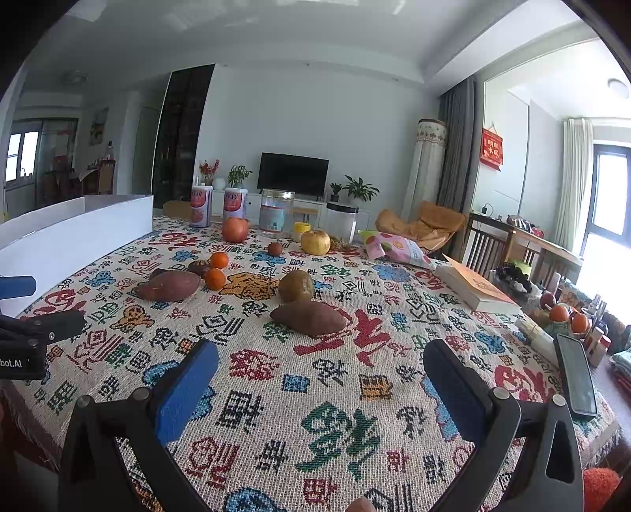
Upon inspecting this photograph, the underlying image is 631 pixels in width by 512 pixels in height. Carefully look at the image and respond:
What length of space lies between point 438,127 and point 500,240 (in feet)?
5.26

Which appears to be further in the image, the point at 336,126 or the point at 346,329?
the point at 336,126

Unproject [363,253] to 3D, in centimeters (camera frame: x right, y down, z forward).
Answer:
(11.8, -4.6, 63.5)

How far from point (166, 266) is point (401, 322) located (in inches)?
15.82

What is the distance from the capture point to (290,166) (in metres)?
2.83

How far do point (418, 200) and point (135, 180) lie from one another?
440.8cm

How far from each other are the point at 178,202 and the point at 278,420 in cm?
321.2

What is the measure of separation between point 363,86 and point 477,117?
1.49 m

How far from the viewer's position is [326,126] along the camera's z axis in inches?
104.57

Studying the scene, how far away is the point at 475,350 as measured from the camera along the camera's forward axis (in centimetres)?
27.6

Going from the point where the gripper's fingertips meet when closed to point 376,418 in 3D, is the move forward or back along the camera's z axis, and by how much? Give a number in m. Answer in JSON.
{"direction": "forward", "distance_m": 0.042}

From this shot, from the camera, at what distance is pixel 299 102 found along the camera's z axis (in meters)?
2.56

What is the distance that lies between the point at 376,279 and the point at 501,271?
607 mm

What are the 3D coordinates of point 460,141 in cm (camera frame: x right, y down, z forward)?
(157.5, -144.9, 207.7)

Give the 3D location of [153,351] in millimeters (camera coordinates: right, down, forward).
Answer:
(-163, 79, 191)

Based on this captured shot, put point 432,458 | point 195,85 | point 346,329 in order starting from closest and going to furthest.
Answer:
1. point 432,458
2. point 346,329
3. point 195,85

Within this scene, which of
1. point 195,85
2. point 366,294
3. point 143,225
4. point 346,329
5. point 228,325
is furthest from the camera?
point 195,85

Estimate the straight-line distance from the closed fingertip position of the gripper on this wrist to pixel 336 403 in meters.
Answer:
0.10

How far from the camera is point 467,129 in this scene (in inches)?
76.18

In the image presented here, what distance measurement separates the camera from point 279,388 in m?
0.19

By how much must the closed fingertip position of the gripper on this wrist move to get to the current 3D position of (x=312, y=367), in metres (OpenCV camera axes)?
(-0.007, 0.057, 0.095)

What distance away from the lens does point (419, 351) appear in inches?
10.52

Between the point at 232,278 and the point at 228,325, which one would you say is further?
the point at 232,278

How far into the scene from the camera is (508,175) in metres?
1.91

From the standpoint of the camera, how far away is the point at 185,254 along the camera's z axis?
0.44 m

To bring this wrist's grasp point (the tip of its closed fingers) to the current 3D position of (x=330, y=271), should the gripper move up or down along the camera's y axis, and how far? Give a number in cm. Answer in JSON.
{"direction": "up", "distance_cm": 3.7}

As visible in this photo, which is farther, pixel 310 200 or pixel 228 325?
pixel 310 200
